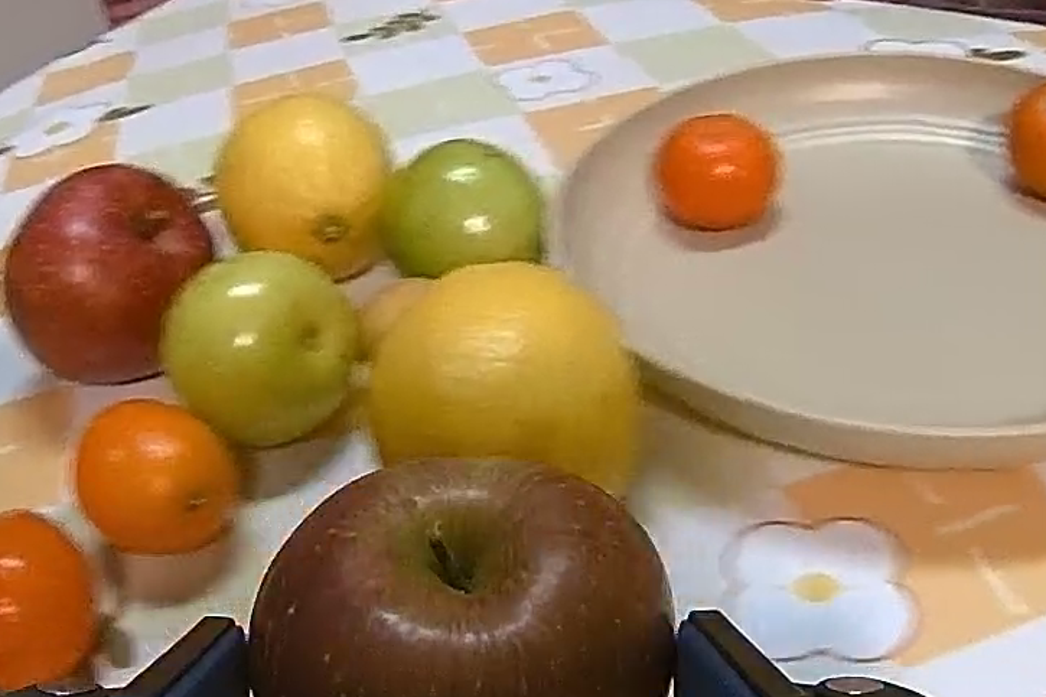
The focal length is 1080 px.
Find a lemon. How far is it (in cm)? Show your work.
Location: (507, 360)
Endpoints: (377, 351), (638, 387)
Size in pixels = sqrt((638 - 377)**2 + (387 - 351)**2) = 263 px
True size ~ 5.2 cm
Distance from the camera = focal length * true size / size in pixels = 1080 * 5.2 / 263 = 21.4 cm
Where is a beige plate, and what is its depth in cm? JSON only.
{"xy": [908, 315], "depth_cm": 26.3}
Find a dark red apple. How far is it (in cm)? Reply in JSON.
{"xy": [106, 250], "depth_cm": 27.3}
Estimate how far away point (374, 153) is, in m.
0.304
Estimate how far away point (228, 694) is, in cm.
12.5
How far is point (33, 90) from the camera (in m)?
0.555
